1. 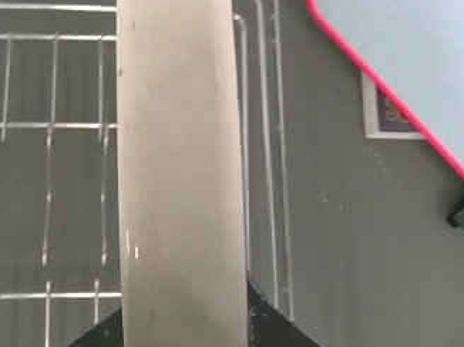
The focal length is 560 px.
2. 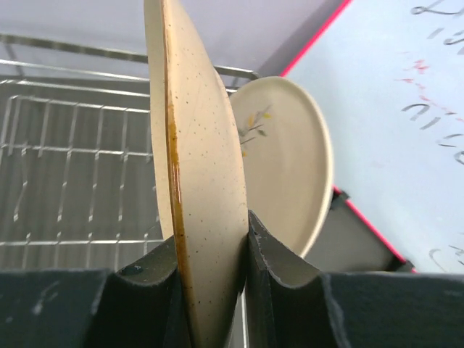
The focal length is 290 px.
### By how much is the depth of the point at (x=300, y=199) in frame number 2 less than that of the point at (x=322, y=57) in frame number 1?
18.4cm.

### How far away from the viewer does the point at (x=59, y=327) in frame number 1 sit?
35.1cm.

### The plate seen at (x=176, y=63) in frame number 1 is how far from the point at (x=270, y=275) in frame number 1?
31.5cm.

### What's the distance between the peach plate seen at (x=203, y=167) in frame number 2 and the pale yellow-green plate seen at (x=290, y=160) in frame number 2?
16.8cm.

